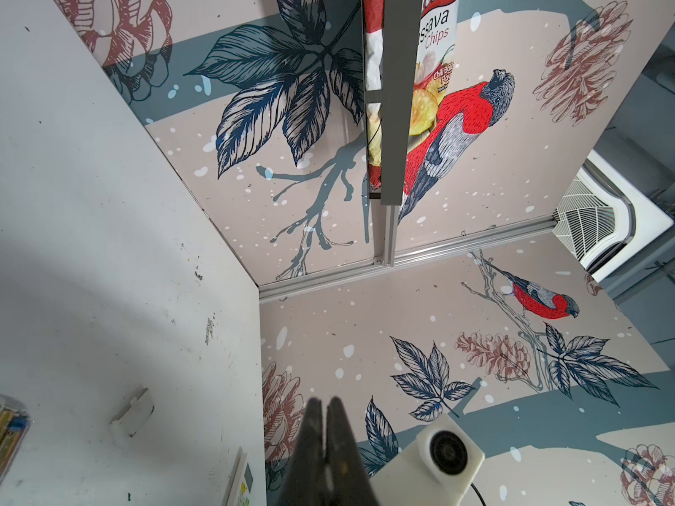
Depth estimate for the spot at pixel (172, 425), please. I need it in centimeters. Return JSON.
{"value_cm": 35.2}
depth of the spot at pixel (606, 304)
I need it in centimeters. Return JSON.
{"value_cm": 77.9}
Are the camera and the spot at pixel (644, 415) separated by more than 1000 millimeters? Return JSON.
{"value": false}
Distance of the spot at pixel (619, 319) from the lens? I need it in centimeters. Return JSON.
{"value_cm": 75.5}
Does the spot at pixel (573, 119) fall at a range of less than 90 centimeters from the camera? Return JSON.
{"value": true}
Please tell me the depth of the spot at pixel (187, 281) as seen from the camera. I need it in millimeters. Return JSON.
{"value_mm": 454}
